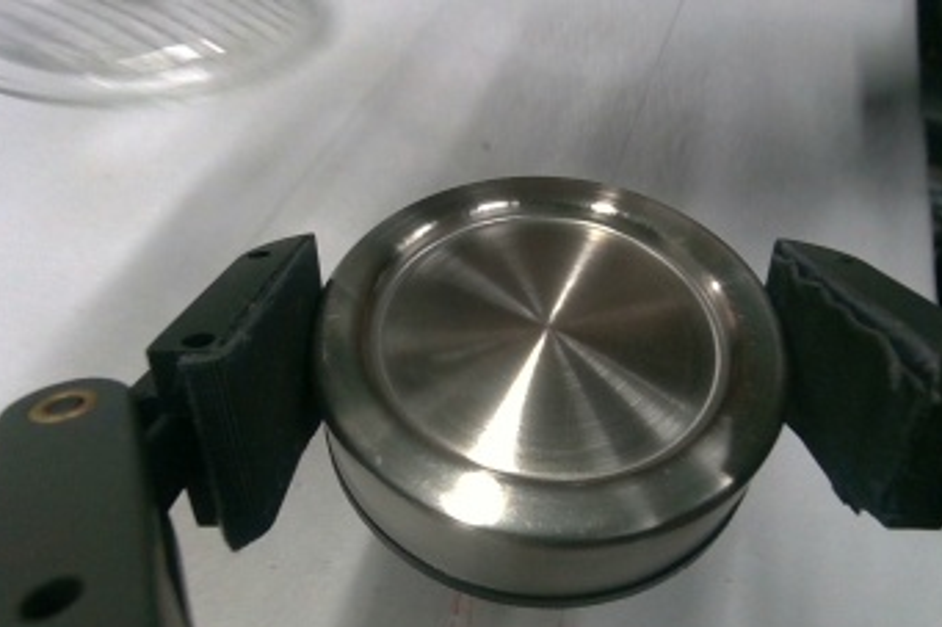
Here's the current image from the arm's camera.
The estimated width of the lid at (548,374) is 0.066 metres.
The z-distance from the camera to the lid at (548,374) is 0.088 metres.
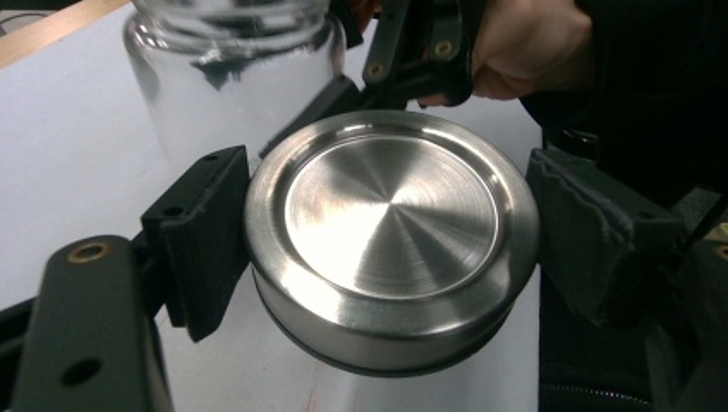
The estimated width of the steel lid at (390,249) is 0.067 metres.
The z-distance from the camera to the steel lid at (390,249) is 0.086 metres.
